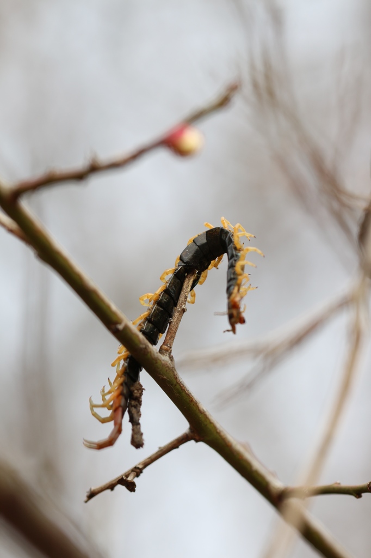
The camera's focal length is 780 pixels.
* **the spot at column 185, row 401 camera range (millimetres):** 277
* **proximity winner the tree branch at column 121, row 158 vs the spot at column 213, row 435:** tree branch at column 121, row 158
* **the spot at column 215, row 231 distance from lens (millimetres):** 312
